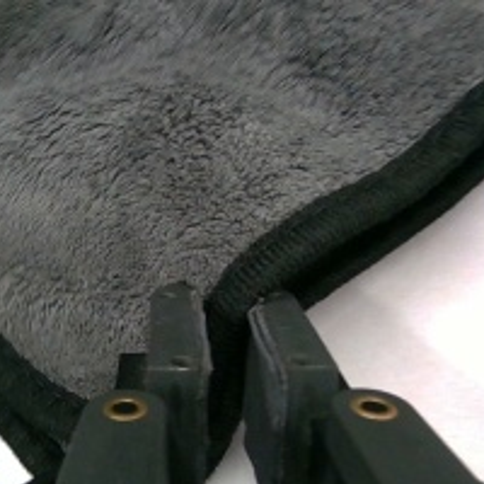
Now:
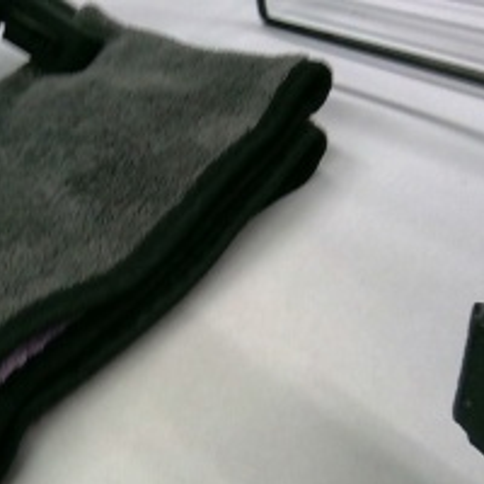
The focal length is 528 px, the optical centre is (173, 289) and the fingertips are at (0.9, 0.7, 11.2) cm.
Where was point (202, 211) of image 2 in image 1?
out of view
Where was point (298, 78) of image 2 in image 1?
out of view
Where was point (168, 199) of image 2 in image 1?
[460, 80]
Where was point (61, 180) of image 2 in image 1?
[282, 57]
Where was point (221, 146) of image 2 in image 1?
out of view
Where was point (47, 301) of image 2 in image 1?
[310, 208]
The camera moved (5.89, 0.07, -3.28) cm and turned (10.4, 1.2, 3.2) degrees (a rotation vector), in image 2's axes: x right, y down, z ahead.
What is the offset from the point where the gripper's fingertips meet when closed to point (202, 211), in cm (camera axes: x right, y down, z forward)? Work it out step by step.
Match in image 1: out of view, so can't triangulate
Depth by eye ≈ 16.4 cm
Right of the camera = (x − centre x) × depth ÷ focal length = (202 − 173) × 16.4 ÷ 528 = 0.9 cm
Down from the camera = (y − centre y) × depth ÷ focal length = (211 − 289) × 16.4 ÷ 528 = -2.4 cm
From the fingertips = (right, down, depth) − fingertips = (0.9, -2.4, 16.4) − (0.9, 0.7, 11.2) = (0.0, -3.1, 5.2) cm
Between the fingers? no
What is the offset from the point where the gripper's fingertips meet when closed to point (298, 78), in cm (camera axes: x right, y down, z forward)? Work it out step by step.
Match in image 1: out of view, so can't triangulate
Depth by eye ≈ 17.1 cm
Right of the camera = (x − centre x) × depth ÷ focal length = (298 − 173) × 17.1 ÷ 528 = 4.0 cm
Down from the camera = (y − centre y) × depth ÷ focal length = (78 − 289) × 17.1 ÷ 528 = -6.8 cm
From the fingertips = (right, down, depth) − fingertips = (4.0, -6.8, 17.1) − (0.9, 0.7, 11.2) = (3.1, -7.5, 5.9) cm
Between the fingers? no
